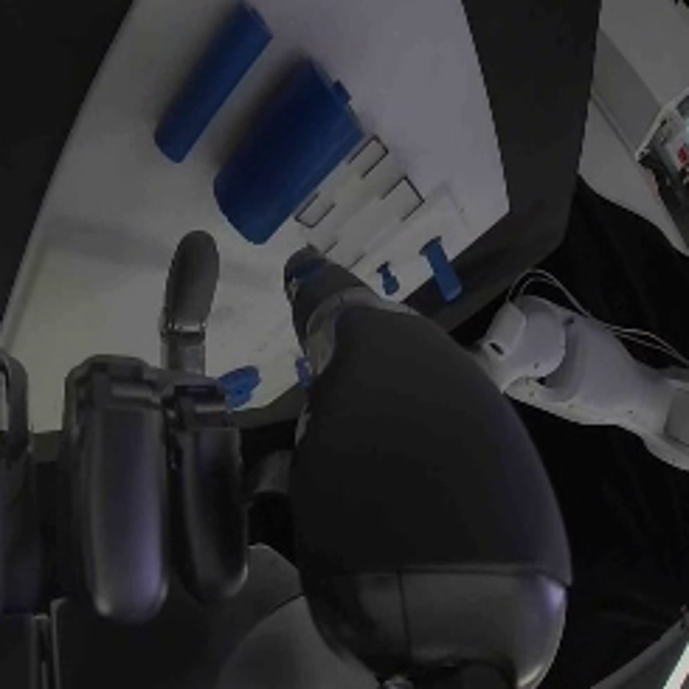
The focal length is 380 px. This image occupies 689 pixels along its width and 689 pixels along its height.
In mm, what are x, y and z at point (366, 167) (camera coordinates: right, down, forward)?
(14, -72, 189)

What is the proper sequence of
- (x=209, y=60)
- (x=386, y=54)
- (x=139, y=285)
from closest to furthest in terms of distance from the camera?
(x=209, y=60), (x=386, y=54), (x=139, y=285)

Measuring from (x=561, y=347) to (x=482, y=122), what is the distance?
1.457 ft

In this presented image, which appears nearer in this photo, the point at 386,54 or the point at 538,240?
the point at 386,54

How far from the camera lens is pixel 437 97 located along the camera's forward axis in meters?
0.192

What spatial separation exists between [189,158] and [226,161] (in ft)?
0.059

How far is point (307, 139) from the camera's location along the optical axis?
0.418 feet

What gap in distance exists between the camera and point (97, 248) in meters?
0.147

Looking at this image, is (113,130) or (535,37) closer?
(113,130)

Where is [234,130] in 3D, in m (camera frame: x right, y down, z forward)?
(-0.043, -0.072, 0.143)

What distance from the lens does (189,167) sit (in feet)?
0.474

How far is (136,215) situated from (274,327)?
0.183 metres

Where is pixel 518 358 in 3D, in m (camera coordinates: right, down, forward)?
(0.275, 0.018, 0.579)

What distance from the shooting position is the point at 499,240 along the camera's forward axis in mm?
472

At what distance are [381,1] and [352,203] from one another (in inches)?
3.59

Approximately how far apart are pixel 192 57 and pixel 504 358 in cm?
57.0

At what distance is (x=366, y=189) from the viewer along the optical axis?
20.3 cm

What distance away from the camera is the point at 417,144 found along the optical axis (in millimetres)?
218

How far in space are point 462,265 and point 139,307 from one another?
38.4 centimetres

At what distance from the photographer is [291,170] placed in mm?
133

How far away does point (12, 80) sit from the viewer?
0.076m

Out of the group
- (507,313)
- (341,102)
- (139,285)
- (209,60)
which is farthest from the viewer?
(507,313)
